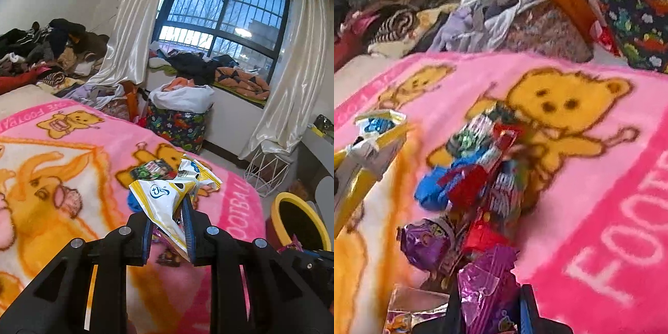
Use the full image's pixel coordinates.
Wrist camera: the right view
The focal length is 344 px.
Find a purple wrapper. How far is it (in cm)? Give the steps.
Location: (486, 291)
Edge pixels: (460, 297), (517, 293)
Apparent size = √((517 − 460)² + (297 − 293)²) = 57 px
Physical size ≈ 1.9 cm
Depth = focal length × physical size / apparent size = 344 × 1.9 / 57 = 11.5 cm
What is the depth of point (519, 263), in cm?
25.3
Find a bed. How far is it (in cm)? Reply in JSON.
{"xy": [662, 202], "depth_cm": 23.2}
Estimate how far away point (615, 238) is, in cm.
23.1
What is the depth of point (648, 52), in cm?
103.0
